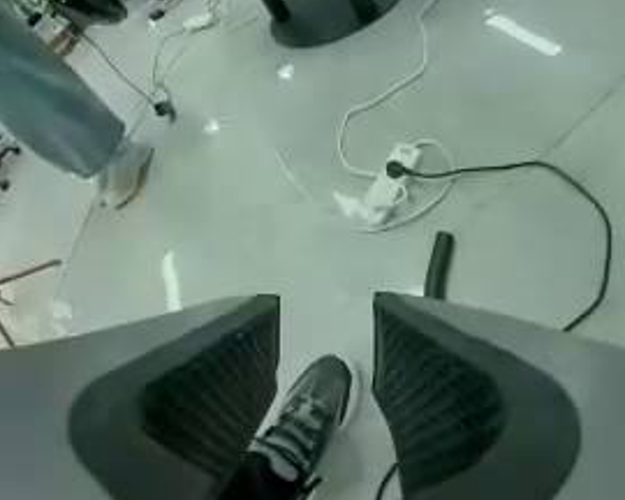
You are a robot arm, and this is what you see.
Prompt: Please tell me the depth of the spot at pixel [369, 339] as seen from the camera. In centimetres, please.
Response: 65.6 centimetres.

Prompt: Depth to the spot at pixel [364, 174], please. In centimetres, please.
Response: 76.6 centimetres.

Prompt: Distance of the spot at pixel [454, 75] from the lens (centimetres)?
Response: 73.3 centimetres.

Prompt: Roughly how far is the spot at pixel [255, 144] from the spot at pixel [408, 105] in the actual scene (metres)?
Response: 0.450 metres.

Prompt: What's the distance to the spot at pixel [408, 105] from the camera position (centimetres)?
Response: 77.1 centimetres.

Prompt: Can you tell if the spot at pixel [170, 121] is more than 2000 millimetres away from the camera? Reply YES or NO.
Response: NO.

